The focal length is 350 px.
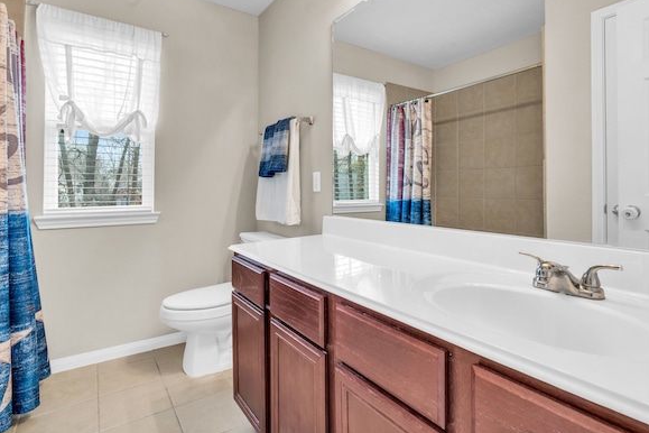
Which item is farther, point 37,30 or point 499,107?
point 37,30

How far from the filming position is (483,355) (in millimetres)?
640

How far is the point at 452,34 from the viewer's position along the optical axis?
4.43 feet

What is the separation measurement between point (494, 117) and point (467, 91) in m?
0.16

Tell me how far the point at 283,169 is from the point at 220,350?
4.04 feet

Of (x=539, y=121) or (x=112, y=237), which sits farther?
(x=112, y=237)

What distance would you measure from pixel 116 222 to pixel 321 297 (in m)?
1.85

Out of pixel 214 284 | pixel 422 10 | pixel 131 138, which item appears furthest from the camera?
pixel 214 284

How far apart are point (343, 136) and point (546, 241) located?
3.81 feet

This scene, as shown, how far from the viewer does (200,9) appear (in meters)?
2.53

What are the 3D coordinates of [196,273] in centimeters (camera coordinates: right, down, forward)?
(-97, 43, 265)

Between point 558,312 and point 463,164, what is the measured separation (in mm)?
628

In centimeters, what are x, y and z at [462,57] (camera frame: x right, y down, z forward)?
(53, -61, 133)

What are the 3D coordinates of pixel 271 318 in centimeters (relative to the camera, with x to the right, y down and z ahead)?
(-21, 39, 136)

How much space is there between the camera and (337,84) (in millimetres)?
1951

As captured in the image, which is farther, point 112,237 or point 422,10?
point 112,237

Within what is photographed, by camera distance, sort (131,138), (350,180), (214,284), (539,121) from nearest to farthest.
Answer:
1. (539,121)
2. (350,180)
3. (131,138)
4. (214,284)

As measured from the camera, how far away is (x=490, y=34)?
48.6 inches

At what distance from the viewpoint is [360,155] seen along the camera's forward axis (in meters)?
1.85

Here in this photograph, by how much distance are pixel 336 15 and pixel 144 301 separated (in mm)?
2244

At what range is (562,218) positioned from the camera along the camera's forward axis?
1083 mm

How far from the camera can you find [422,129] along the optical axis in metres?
1.50

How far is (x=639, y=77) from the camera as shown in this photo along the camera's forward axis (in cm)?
89
